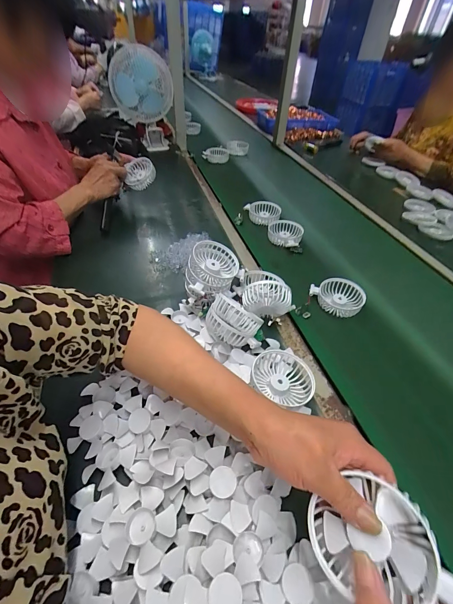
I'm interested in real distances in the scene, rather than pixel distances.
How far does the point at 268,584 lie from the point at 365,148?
1.311 meters

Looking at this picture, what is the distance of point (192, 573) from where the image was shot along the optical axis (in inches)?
10.99

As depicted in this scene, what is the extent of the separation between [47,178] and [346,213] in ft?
2.744

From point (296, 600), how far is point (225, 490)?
0.110 meters

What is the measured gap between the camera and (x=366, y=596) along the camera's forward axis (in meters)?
0.192

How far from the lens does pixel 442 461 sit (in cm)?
41.2

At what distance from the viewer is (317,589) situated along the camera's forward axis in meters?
0.282

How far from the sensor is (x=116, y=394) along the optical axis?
1.409ft

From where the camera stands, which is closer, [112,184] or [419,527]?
[419,527]

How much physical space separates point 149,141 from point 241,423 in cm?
116.6

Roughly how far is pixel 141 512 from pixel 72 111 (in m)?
1.480

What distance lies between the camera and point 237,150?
1.141 metres

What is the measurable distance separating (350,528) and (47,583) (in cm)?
24.5

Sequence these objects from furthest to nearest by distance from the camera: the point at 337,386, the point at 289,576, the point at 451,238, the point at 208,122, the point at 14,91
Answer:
the point at 208,122, the point at 451,238, the point at 14,91, the point at 337,386, the point at 289,576

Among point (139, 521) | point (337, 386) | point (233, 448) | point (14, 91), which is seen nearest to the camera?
point (139, 521)

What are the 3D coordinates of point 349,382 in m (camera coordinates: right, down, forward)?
(0.210, 0.136, 0.487)

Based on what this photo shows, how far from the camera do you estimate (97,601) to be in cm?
28.4

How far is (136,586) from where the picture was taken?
0.279 meters

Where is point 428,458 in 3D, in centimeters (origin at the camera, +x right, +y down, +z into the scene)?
(29.3, 22.7, 41.7)

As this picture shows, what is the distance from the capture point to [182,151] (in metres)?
1.108

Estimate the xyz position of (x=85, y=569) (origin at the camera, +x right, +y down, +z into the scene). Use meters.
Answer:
(-0.145, 0.275, 0.294)

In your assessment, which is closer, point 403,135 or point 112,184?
point 112,184

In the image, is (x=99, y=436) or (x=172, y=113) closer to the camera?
(x=99, y=436)
